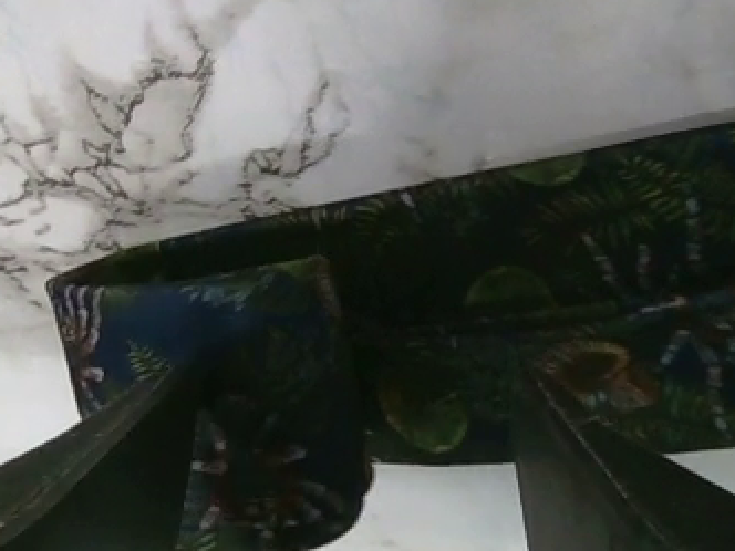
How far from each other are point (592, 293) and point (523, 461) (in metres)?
0.035

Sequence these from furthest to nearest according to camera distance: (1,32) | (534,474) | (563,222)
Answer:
(1,32)
(563,222)
(534,474)

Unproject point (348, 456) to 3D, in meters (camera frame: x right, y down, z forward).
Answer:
(-0.003, 0.032, 0.154)

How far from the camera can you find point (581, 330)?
155 mm

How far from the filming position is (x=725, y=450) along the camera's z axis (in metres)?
0.168

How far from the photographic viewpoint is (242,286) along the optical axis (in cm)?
14.6

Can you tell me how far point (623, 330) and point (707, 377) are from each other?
16 millimetres

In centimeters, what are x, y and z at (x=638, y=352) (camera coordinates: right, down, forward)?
(4.8, 1.4, 15.3)

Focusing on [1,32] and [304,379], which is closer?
[304,379]

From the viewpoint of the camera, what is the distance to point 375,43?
153 mm

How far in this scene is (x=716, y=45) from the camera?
0.444ft

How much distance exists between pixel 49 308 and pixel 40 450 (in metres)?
0.109

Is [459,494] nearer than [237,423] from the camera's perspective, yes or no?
No

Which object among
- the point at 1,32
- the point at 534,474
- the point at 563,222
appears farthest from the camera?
the point at 1,32

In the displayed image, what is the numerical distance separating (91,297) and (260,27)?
0.058 m

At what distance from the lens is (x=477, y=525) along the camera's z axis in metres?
0.198

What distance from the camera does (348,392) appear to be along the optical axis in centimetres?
15.6

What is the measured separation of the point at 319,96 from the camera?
6.35 inches

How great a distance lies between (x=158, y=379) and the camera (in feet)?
0.462

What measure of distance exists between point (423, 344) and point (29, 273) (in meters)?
0.099

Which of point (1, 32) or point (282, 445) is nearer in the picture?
point (282, 445)

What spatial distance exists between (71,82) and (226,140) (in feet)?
0.116

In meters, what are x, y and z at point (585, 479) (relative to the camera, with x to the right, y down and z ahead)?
(0.025, 0.023, 0.097)
